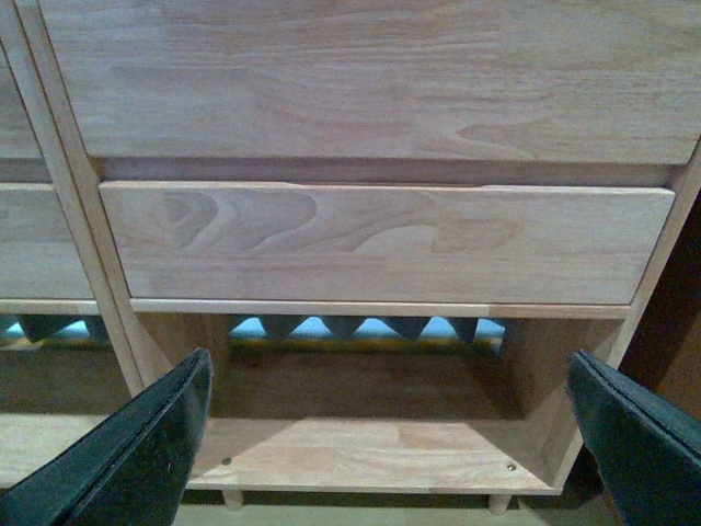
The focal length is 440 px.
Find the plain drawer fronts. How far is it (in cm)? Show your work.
Position in the image: (372, 242)
Edge pixels: (115, 239), (652, 248)
Span in the image = √((652 − 115)² + (248 − 239)²) = 537 px
True span ≈ 55.3 cm
Depth = focal length × true span ÷ span in the image = 440 × 55.3 ÷ 537 = 45.3 cm
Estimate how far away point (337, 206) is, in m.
0.423
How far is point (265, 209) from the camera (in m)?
0.426
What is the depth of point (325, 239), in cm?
44.3
